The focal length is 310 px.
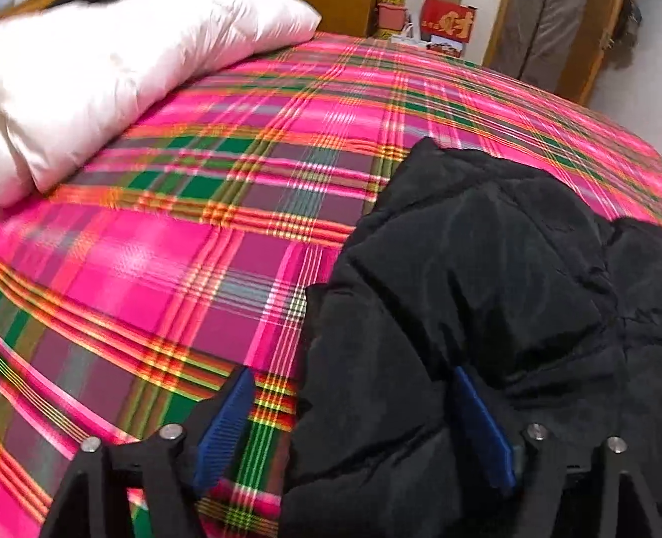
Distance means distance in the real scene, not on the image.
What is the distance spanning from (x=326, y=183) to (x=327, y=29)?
207.6cm

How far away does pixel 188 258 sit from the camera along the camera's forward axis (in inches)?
8.27

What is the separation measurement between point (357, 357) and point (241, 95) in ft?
1.498

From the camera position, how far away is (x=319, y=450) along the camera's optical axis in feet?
0.310

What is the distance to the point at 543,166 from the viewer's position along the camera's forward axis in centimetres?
35.0

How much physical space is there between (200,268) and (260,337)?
0.236ft

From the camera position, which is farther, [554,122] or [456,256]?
[554,122]

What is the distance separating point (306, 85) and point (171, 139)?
0.251 m

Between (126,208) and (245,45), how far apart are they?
1.660ft

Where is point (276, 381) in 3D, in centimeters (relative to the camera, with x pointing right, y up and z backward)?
(-3.1, -6.2, -16.2)

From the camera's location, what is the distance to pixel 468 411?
9.0 cm

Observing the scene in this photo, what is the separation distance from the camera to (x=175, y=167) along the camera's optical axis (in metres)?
0.280

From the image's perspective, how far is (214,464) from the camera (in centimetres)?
6.8

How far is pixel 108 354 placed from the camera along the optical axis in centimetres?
15.6

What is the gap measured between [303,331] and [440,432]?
10.4cm

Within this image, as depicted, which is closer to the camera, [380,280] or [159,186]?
[380,280]

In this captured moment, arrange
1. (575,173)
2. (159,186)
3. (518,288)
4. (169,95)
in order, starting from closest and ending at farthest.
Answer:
1. (518,288)
2. (159,186)
3. (575,173)
4. (169,95)

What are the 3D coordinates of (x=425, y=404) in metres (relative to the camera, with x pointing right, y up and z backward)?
(0.036, -0.052, -0.105)

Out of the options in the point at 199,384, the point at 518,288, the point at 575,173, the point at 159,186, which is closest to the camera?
the point at 518,288

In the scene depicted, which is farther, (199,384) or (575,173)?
(575,173)

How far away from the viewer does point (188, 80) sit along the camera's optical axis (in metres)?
0.466

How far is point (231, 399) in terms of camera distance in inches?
3.53

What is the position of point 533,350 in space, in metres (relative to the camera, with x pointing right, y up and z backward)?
(0.081, -0.032, -0.101)
